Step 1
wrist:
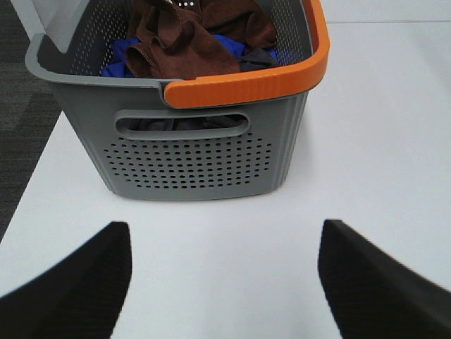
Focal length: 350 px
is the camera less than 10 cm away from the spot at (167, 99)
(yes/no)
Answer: No
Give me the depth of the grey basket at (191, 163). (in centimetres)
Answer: 35.7
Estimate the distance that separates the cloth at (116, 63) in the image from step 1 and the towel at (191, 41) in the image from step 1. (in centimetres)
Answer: 10.8
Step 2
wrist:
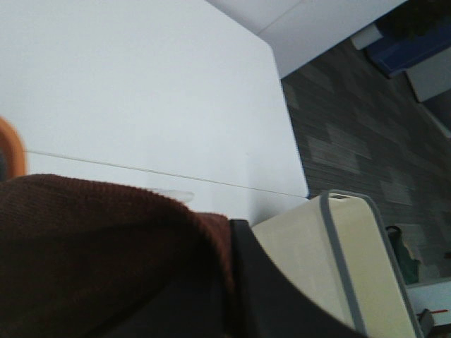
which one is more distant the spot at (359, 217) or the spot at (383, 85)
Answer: spot at (383, 85)
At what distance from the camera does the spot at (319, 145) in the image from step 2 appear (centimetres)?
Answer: 312.9
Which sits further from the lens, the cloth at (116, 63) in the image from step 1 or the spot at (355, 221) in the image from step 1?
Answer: cloth at (116, 63) in the image from step 1
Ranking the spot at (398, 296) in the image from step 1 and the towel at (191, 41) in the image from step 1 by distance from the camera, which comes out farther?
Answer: towel at (191, 41) in the image from step 1
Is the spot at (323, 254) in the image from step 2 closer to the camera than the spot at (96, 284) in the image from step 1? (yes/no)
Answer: No
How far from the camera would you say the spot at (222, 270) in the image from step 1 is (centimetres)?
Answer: 36.7
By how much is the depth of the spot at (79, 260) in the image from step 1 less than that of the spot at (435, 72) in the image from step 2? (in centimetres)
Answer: 674.7
